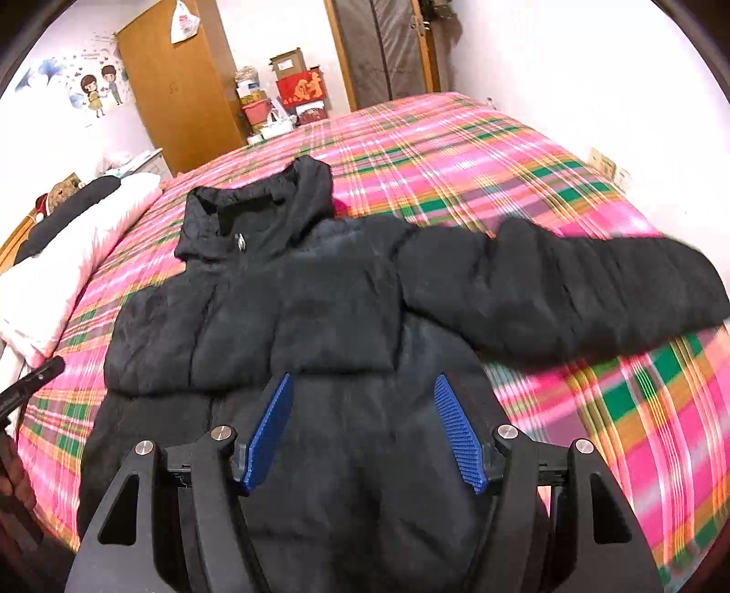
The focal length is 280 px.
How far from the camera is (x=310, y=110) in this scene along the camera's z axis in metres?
2.038

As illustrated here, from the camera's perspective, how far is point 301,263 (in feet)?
0.976

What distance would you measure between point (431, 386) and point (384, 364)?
0.126 feet

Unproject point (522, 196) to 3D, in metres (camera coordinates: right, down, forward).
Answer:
(0.234, -0.160, 0.341)

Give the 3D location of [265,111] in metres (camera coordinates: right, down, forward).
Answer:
(-0.847, -1.680, 1.906)

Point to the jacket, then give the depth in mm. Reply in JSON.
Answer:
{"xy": [297, 310], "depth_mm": 245}

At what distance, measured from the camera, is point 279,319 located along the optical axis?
0.795 feet

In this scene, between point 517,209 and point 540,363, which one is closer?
point 540,363

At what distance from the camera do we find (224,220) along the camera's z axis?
369mm

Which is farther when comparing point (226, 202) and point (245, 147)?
point (245, 147)

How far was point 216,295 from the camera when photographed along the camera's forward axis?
0.280 m

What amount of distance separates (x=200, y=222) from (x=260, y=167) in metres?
0.461

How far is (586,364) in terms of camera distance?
0.189 metres

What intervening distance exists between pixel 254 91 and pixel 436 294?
2.644 m

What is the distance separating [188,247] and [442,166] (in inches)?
18.09

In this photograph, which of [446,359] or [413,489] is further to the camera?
[446,359]

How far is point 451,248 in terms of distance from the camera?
0.269 meters

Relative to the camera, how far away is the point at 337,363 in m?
0.212
